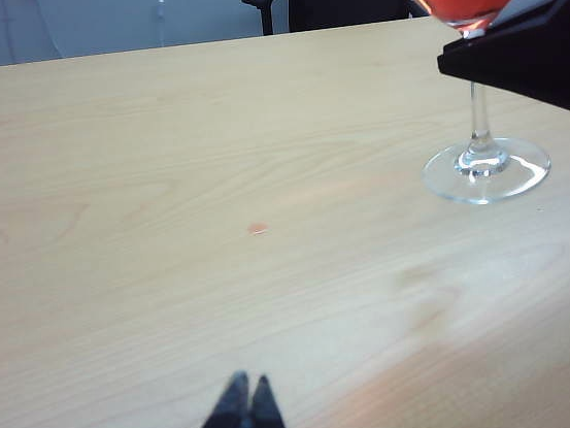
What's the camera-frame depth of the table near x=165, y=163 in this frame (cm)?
43.0 cm

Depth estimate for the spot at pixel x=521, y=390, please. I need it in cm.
24.3 cm

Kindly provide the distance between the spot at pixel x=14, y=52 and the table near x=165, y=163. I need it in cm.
156.1 cm

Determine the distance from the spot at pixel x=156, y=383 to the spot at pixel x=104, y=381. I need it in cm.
2.6 cm

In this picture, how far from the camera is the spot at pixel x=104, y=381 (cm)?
24.7 cm

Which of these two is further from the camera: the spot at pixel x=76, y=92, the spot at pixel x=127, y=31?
the spot at pixel x=127, y=31

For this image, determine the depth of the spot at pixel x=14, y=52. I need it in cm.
164.8 cm

